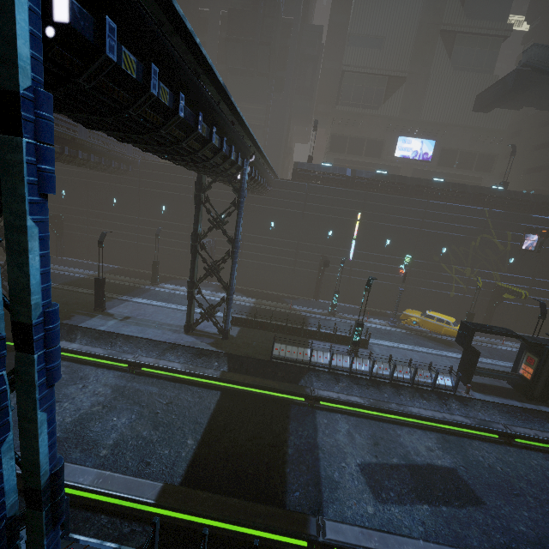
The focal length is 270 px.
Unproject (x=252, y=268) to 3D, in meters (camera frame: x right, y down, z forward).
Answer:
(-2.42, -0.71, 30.42)

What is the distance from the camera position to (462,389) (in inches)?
648

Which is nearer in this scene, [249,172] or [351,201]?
[249,172]

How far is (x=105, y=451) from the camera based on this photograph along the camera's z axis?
1045cm

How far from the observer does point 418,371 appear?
16.5 m

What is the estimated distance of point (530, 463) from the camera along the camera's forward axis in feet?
42.4

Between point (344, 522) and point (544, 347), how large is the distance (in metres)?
15.6

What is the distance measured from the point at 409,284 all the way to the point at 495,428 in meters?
16.9

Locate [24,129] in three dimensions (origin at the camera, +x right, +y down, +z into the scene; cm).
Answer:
(-311, -180, 342)

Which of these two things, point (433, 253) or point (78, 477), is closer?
point (78, 477)

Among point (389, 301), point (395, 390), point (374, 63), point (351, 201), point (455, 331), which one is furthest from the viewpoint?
point (374, 63)

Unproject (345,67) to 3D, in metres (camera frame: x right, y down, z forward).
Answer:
(9.99, -29.24, 38.75)

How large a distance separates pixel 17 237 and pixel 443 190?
1277 inches

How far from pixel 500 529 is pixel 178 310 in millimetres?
20757

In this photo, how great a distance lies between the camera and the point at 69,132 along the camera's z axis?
20.5 m

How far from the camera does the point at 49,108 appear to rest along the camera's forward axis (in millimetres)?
3637

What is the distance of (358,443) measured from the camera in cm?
1259

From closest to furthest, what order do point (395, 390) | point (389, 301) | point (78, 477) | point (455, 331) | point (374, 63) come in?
point (78, 477)
point (395, 390)
point (455, 331)
point (389, 301)
point (374, 63)

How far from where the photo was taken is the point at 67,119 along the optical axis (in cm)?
2016

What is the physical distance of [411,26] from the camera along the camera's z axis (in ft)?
121

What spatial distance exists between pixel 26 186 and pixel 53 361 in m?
2.68

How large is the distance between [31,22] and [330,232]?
27.0 m

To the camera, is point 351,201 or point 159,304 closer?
point 159,304
